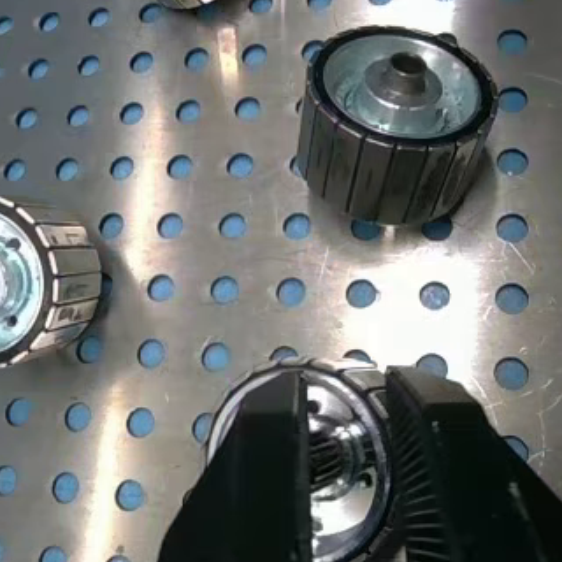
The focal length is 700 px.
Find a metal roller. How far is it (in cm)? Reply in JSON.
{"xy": [399, 104], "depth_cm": 12.8}
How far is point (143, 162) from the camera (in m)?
0.166
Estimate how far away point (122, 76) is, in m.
0.175
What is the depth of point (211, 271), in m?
0.155
